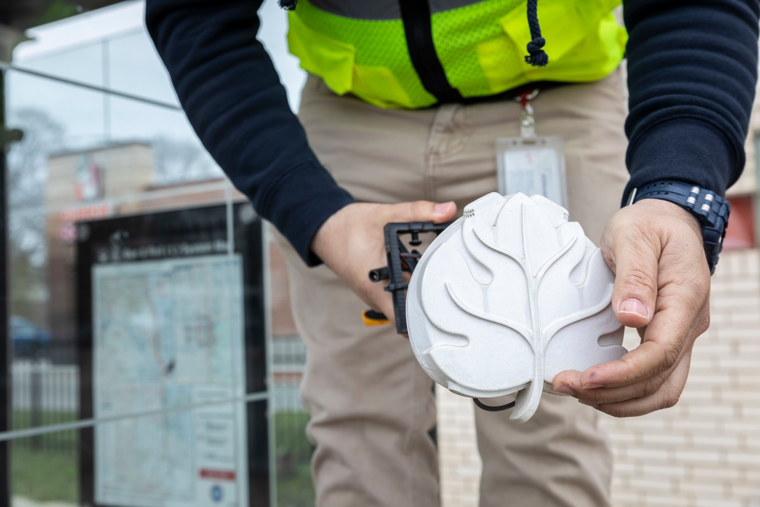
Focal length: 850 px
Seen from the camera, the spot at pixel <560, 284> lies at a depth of 0.648 metres.
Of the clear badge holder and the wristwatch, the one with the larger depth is the clear badge holder.
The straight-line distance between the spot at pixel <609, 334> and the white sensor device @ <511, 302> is 0.084 metres.
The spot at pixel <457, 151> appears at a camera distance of 0.887 metres.
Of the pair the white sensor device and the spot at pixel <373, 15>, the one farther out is the spot at pixel <373, 15>.
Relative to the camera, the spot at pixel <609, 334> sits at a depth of 0.660 metres.
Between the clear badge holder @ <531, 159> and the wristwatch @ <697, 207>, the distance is 0.220 metres.
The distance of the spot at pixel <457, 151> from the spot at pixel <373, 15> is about 0.164 metres.
